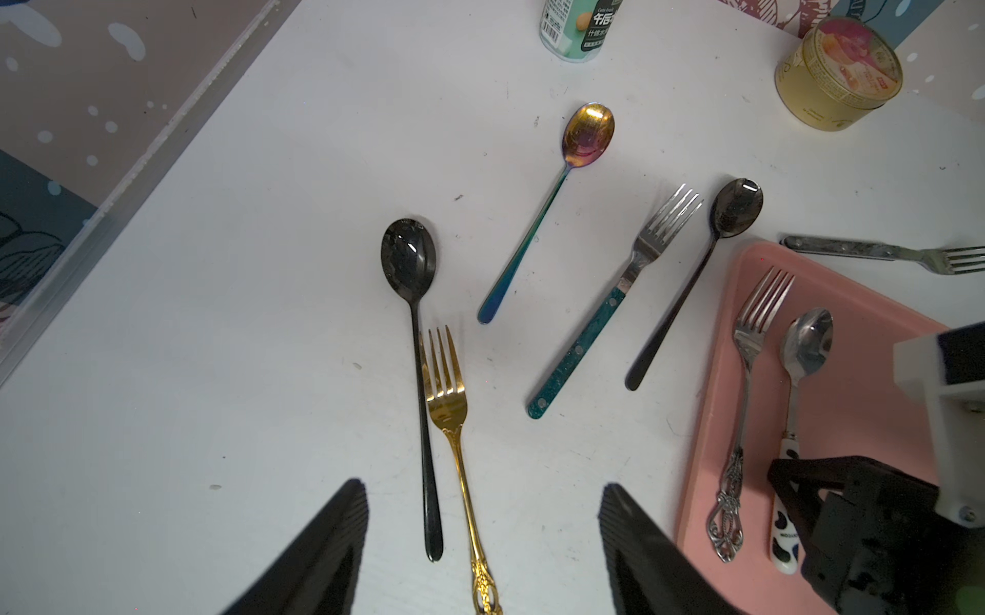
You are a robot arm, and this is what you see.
Which object has less sideways clearance from the picture's right border, the gold fork near x=446, y=402 or the teal-handled fork near x=665, y=225?
=> the teal-handled fork
Relative to the gripper, which way, right or left in the camera view, is the teal-handled fork near x=665, y=225's sideways misalignment?
=> right
Looking from the bottom of the picture upward, is the gold fork near x=446, y=402 seen later than the teal-handled fork near x=665, y=225?
=> no
